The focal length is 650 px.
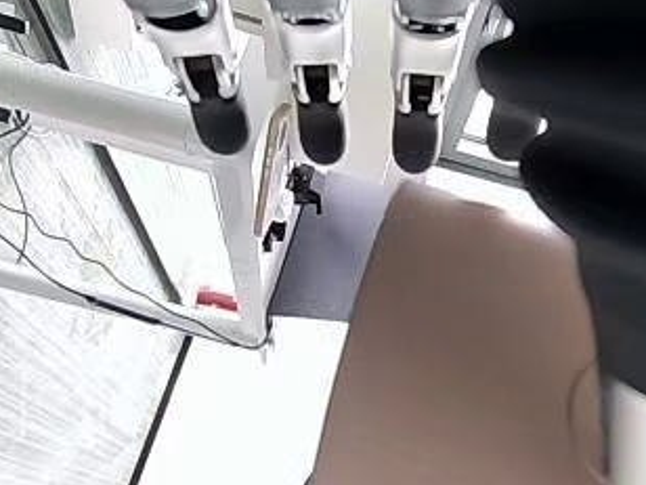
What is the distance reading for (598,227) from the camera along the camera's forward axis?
5.7 cm

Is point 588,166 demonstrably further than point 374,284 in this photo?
No

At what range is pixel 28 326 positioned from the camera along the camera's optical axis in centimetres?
180.6

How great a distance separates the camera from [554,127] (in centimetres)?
6.0

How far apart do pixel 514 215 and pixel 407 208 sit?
0.02 metres

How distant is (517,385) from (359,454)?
1.00 inches

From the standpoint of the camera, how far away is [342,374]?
0.313 ft

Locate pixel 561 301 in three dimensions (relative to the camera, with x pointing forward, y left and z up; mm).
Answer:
(95, -37, -9)

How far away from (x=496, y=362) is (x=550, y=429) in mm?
13

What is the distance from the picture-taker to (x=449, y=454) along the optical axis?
0.299 feet

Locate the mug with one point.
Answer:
(460, 462)

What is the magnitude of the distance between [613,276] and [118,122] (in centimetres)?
73.7

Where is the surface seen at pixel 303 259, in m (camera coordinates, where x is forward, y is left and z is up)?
(1.115, 0.033, -0.030)

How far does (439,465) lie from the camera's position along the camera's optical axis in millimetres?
91

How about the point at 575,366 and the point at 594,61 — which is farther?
the point at 575,366

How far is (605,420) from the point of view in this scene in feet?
0.24

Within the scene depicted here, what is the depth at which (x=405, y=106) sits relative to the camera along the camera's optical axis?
0.17 m
